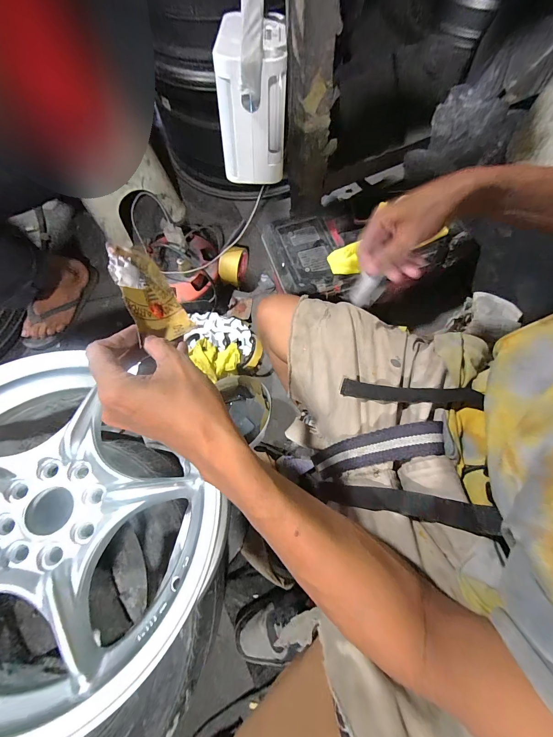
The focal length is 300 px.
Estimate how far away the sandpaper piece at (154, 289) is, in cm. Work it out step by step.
Endpoints: (129, 248), (169, 341)
True span ≈ 10.2 cm
Span in the image = √((169 − 129)² + (341 − 248)²) = 101 px
Depth = focal length × true span / span in the image = 300 × 10.2 / 101 = 30.3 cm
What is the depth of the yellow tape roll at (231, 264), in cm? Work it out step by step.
Endpoints: (235, 246), (235, 287)
True span ≈ 10.7 cm
Span in the image = 287 − 246 = 41 px
Depth = focal length × true span / span in the image = 300 × 10.7 / 41 = 78.3 cm
